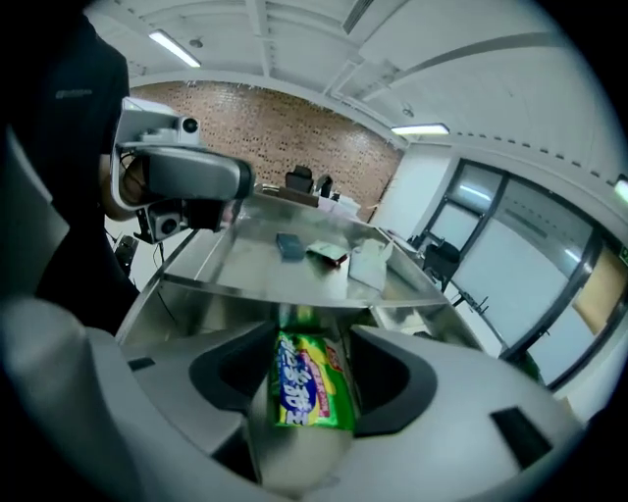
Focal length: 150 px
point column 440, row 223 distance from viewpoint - 2356 mm
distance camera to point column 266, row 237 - 376 mm
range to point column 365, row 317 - 170 mm
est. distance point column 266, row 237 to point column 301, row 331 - 265 mm
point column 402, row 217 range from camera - 2943 mm
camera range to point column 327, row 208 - 771 mm
